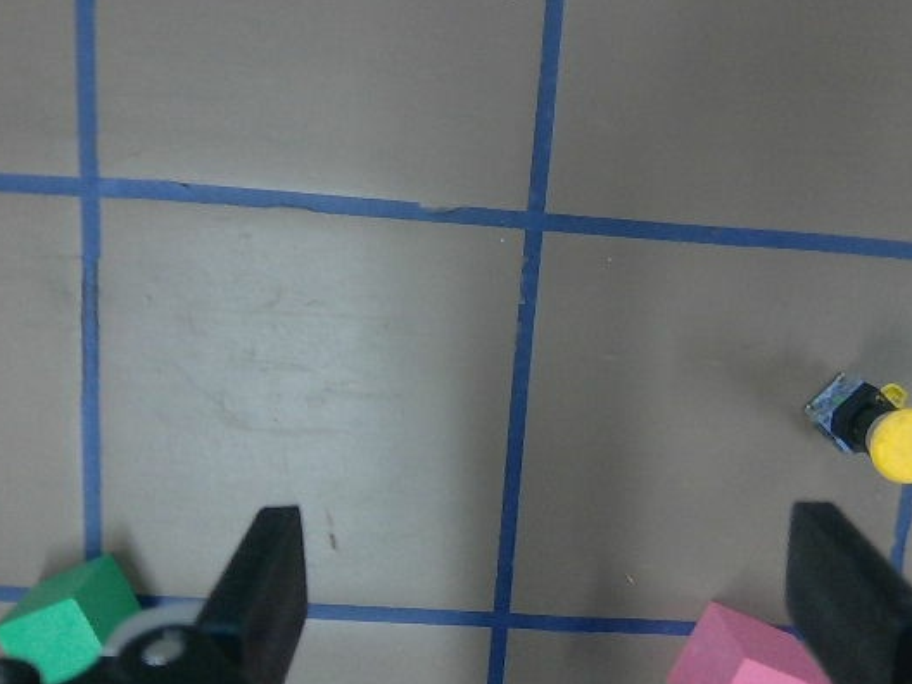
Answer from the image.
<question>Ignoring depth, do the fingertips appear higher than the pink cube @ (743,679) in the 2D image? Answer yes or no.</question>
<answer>yes</answer>
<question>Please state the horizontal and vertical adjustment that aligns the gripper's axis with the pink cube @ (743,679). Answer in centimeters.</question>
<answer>12.0 right / 20.5 down</answer>
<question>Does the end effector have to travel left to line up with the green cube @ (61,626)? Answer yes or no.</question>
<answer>yes</answer>
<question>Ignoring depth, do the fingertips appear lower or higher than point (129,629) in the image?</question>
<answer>higher</answer>
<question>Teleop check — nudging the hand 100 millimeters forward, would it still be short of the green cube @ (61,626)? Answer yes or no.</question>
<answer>yes</answer>
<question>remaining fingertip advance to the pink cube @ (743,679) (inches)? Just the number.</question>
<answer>9.3</answer>
